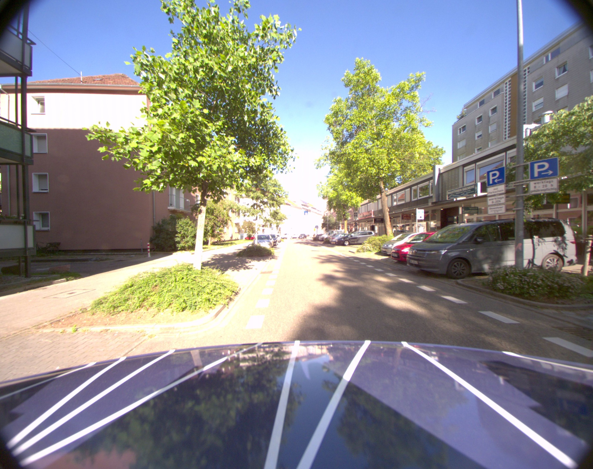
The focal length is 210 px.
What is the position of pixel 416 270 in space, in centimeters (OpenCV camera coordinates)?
(438, 123, 765)

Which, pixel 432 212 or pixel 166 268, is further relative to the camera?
pixel 432 212

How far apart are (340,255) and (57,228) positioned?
68.0ft

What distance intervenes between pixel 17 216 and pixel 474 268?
14.0m

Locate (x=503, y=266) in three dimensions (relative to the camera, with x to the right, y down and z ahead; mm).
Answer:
(6655, 946, 6720)

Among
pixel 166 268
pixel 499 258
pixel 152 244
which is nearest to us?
pixel 499 258

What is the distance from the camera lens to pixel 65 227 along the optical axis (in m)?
15.1

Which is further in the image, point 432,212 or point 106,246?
point 432,212

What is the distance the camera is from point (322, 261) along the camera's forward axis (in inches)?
481

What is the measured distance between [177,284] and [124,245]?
14.8 meters

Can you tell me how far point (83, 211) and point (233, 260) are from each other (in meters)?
12.4

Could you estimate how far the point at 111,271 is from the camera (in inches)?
374

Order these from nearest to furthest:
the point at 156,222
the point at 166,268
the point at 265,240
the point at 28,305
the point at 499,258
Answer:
the point at 28,305
the point at 499,258
the point at 166,268
the point at 156,222
the point at 265,240

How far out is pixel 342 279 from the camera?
24.4 feet

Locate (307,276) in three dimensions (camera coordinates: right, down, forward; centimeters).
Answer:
(40, 155, 814)

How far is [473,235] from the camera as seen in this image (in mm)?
6807

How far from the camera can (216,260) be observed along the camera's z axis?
1305 cm

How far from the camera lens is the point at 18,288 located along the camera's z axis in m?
6.02

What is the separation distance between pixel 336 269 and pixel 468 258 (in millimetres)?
4746

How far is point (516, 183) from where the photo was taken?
7.10m

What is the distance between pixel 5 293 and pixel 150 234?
34.3 ft

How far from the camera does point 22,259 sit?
627 centimetres

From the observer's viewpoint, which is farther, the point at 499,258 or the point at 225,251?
the point at 225,251
